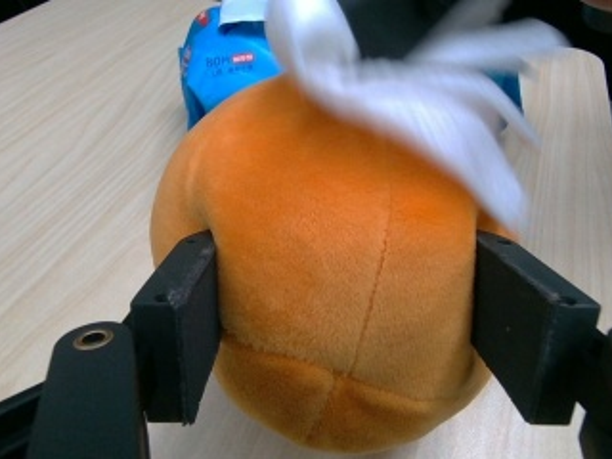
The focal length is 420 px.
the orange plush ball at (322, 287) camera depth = 7.8 cm.
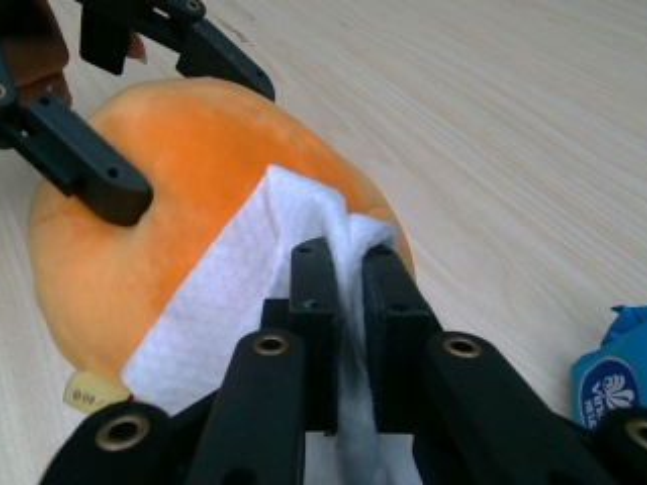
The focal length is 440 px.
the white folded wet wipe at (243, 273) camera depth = 10.3 cm.
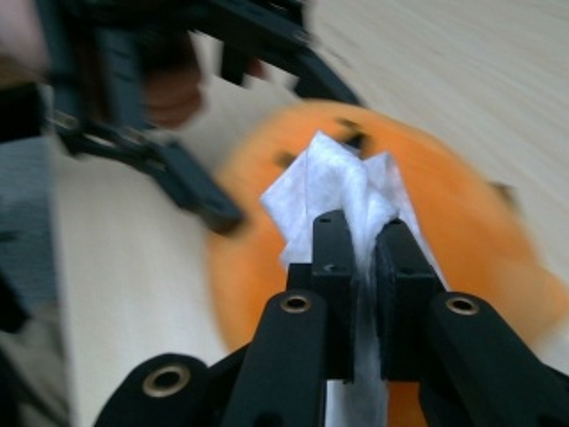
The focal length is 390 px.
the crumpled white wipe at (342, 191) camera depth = 9.8 cm.
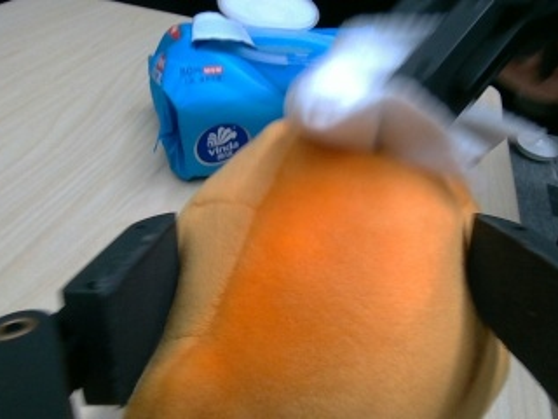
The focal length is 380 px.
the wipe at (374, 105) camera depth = 8.2 cm.
